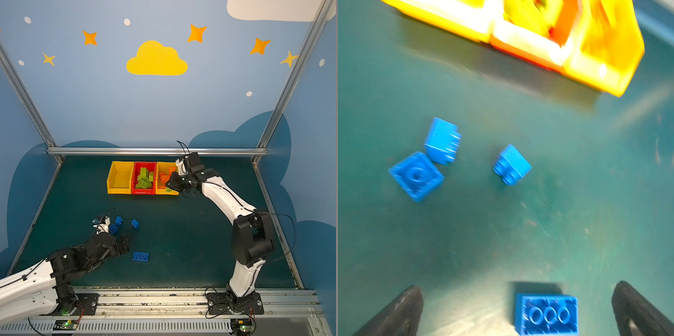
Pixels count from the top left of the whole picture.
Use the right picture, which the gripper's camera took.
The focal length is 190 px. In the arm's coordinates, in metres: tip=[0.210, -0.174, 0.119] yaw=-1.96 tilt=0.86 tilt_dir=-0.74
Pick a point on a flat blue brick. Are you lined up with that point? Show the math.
Flat blue brick: at (546, 314)
Spot straight below the gripper: (472, 270)
Offset right in the image ≈ 0.075 m
Offset up in the image ≈ -0.041 m
Image right, in the arm's axes = (cos(yaw), sin(yaw)) = (cos(-1.96), sin(-1.96)) = (-0.379, -0.925)
Image up, in the arm's axes = (-sin(yaw), cos(yaw)) = (0.925, -0.379)
Move = offset right × image right + offset up × image up = 0.075 × (-0.379, -0.925) + (-0.041) × (0.925, -0.379) = (-0.066, -0.054) m
Target = tip + move = (0.210, -0.174) + (-0.066, -0.054) = (0.144, -0.228) m
Length of the move = √((-0.066)² + (-0.054)²) = 0.085 m
Lined up (within 0.02 m)? 0.085 ≥ 0.02, so no
